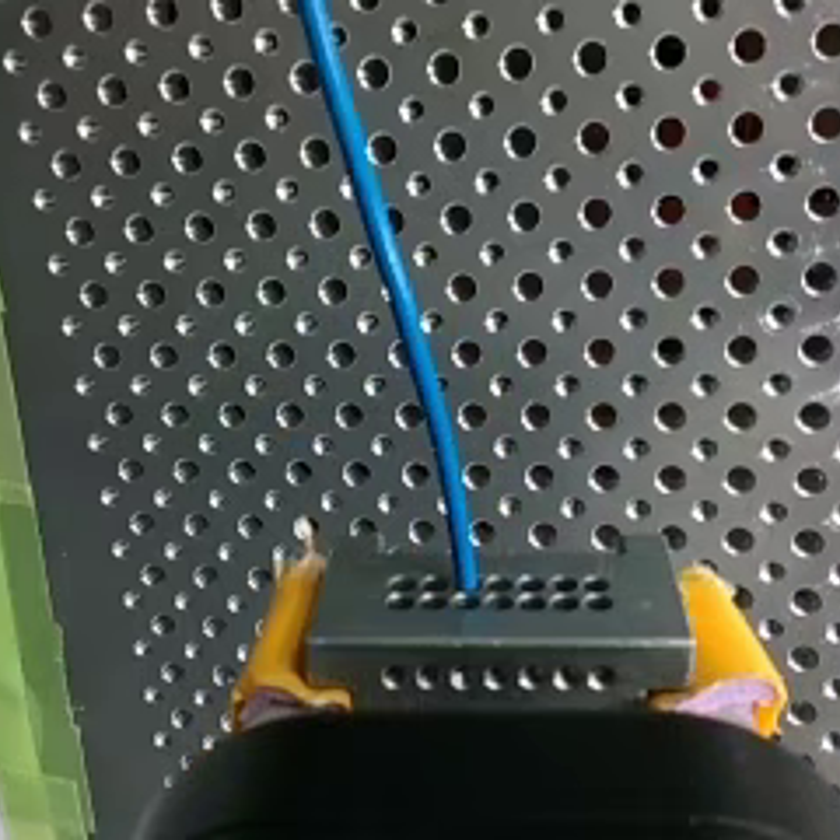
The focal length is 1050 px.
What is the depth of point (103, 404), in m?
0.351
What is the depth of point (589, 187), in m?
0.293
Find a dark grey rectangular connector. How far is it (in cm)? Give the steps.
Position in the image: (568, 638)
Edge pixels: (312, 627), (683, 622)
Span in pixels = √((683 − 312)² + (627 − 622)²) = 371 px
Real span ≈ 3.8 cm
Distance from the camera = focal length × real span / span in pixels = 1050 × 3.8 / 371 = 10.8 cm
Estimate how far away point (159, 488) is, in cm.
35.9
